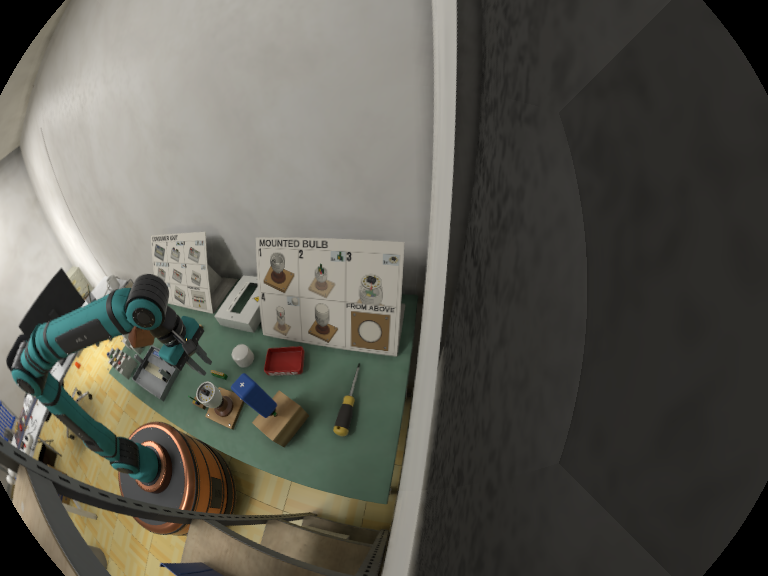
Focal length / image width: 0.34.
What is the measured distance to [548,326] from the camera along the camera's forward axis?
0.563 ft

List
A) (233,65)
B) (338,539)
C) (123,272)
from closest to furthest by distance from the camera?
(233,65), (338,539), (123,272)

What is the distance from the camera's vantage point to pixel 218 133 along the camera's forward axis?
53.7 centimetres

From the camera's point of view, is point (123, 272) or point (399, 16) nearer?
point (399, 16)

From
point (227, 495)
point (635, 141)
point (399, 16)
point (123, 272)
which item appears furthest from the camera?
point (123, 272)

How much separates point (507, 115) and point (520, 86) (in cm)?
6.4

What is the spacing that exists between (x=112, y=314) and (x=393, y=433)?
0.64 m

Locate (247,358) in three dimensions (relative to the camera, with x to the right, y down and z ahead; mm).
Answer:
(-388, 200, 647)

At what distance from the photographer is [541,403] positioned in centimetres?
15.9

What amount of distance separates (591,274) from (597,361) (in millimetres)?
51

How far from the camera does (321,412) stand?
571mm

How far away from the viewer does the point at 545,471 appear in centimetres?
12.2

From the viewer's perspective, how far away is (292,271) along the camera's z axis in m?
0.67

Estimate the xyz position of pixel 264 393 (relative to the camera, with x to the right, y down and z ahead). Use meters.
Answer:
(-0.223, 0.197, 0.421)

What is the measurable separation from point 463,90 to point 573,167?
0.43 meters

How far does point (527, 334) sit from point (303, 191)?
639mm

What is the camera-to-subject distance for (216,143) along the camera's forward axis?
1.836 feet

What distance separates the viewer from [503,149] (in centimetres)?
30.0

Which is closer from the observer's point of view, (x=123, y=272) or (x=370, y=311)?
(x=370, y=311)

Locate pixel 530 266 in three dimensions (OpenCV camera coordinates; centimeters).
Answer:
(14.0, -2.0, 21.9)

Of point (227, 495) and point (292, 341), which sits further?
point (227, 495)

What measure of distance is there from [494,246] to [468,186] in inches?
10.87

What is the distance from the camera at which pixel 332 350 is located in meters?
0.70
